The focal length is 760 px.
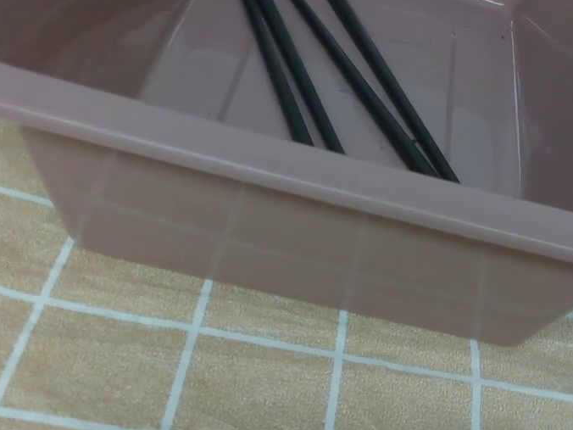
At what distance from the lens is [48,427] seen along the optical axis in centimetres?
22.5

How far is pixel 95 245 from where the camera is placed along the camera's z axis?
10.30 inches

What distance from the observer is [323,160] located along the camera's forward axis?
0.614 ft

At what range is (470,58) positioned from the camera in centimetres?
38.8

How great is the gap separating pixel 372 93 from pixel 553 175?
88 mm

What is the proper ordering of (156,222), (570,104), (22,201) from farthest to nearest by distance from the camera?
1. (570,104)
2. (22,201)
3. (156,222)

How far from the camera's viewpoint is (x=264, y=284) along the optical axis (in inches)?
10.33

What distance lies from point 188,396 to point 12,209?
0.09 m

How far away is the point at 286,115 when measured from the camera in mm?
327

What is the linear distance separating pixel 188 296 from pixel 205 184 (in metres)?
0.07

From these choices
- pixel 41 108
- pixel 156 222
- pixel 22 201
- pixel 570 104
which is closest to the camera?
pixel 41 108

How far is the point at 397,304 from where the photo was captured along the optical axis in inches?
10.09

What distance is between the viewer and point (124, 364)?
0.24 meters

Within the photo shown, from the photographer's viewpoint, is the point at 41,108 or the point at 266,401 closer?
the point at 41,108

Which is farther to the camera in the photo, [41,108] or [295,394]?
[295,394]

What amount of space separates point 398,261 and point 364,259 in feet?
0.03

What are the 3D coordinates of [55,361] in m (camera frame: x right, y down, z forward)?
(-0.069, 0.044, 0.238)

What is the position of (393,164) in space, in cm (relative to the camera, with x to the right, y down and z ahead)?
(4.6, -2.2, 32.3)

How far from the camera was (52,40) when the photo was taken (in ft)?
0.81

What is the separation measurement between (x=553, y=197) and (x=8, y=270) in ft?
0.67

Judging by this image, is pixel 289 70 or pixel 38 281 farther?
pixel 289 70

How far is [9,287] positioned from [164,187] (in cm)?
7.2

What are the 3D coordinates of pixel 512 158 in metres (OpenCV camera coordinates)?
(0.103, -0.026, 0.342)
